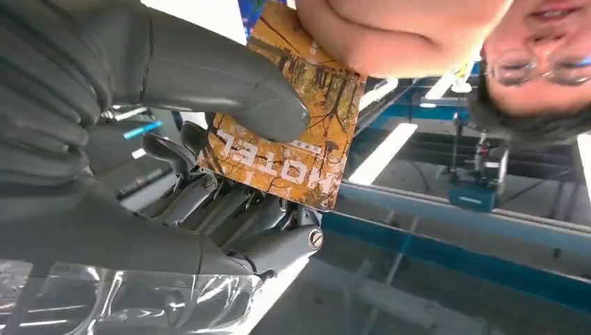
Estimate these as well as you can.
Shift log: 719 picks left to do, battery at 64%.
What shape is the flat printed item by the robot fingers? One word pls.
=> Rectangular
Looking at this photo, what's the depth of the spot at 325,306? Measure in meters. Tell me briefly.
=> Looks like 1.91 meters.
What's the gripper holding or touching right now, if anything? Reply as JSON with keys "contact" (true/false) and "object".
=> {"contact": true, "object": "card with MOTEL printed on it"}
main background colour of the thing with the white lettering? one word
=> Orange
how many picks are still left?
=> 719 picks left
